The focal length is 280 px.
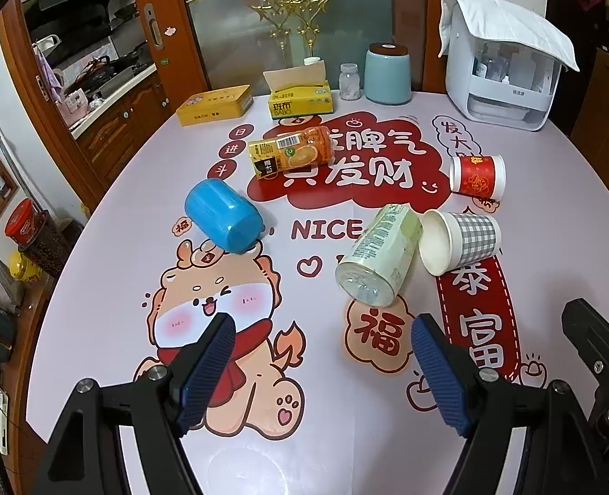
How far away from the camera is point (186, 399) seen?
68 mm

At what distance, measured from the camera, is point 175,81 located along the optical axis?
64.5 cm

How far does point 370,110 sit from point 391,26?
268 mm

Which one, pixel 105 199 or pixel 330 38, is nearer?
pixel 105 199

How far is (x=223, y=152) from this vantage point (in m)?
0.51

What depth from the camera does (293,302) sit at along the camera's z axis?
30.2cm

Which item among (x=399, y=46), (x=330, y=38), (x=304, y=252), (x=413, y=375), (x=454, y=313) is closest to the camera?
(x=413, y=375)

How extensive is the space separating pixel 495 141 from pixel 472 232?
0.35 meters

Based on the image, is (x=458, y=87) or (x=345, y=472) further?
(x=458, y=87)

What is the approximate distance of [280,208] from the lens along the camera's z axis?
39.0 cm

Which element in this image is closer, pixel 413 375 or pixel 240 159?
pixel 413 375

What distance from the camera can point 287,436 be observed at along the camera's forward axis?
0.711 feet

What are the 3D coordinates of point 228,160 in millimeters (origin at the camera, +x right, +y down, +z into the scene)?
(-141, -159, 483)

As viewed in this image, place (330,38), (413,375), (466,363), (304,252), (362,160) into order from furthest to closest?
(330,38) → (362,160) → (304,252) → (413,375) → (466,363)

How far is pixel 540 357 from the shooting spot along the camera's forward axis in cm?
20.9

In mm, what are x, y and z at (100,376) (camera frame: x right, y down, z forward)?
(-272, 169, 263)

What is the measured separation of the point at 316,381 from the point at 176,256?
253mm

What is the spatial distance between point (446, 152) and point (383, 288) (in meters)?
0.33

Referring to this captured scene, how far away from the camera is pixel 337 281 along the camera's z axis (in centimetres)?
28.4

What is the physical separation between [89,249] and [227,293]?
0.33 metres

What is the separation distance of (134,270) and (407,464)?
42.1 centimetres

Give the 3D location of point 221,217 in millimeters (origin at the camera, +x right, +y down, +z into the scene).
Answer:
(-99, -36, 321)

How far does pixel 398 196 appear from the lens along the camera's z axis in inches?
14.79
